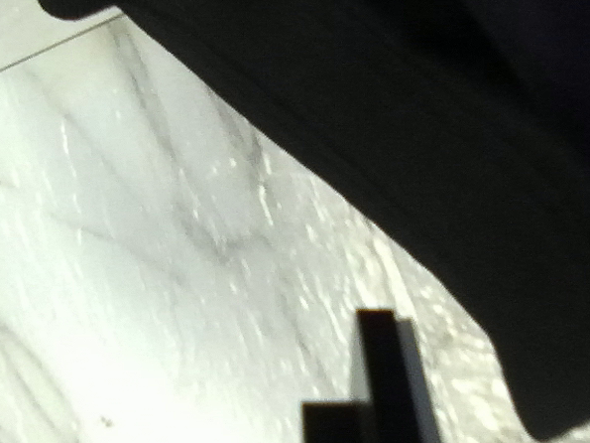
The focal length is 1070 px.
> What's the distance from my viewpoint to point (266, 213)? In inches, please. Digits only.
9.5
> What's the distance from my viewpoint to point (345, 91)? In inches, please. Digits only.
8.5
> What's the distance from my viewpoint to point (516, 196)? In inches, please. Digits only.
8.2
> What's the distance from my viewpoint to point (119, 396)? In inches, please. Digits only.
11.5
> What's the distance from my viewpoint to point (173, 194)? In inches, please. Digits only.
10.0
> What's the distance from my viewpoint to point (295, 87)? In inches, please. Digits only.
8.7
